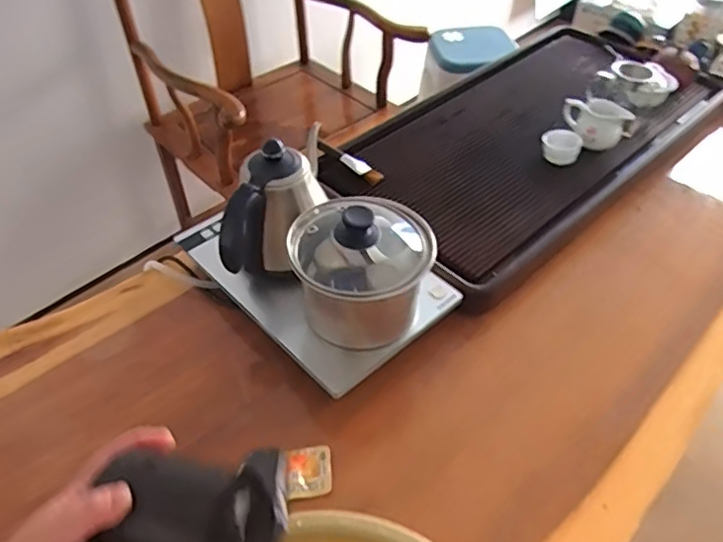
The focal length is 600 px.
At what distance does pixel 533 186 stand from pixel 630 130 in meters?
0.239

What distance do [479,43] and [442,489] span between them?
1.894 metres

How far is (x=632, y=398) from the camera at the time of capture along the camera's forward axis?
0.754 metres

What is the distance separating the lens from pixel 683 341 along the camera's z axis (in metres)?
0.814

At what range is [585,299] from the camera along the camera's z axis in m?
0.872

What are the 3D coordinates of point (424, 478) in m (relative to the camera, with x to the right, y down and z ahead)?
(0.072, 0.234, 0.674)

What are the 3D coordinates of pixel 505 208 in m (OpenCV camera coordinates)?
(0.238, -0.104, 0.984)

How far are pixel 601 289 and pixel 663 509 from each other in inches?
31.86

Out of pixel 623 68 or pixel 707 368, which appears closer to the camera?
pixel 707 368

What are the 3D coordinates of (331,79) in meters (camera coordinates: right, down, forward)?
(-0.099, -0.641, 1.996)

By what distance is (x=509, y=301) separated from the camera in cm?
86.6

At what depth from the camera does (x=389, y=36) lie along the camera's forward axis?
1.636 meters

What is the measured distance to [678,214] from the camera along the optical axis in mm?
1036

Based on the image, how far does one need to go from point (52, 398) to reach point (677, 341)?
837mm

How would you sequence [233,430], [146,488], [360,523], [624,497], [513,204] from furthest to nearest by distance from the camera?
1. [513,204]
2. [233,430]
3. [624,497]
4. [360,523]
5. [146,488]

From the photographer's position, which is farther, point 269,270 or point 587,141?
point 587,141

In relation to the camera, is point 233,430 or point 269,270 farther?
point 269,270

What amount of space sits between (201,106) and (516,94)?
1.020 metres

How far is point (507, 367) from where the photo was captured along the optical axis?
78.1 centimetres

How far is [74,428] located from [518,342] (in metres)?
0.586

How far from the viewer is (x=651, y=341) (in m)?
0.819

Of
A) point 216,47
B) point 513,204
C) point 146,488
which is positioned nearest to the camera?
point 146,488

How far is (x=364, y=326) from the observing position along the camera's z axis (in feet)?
2.430
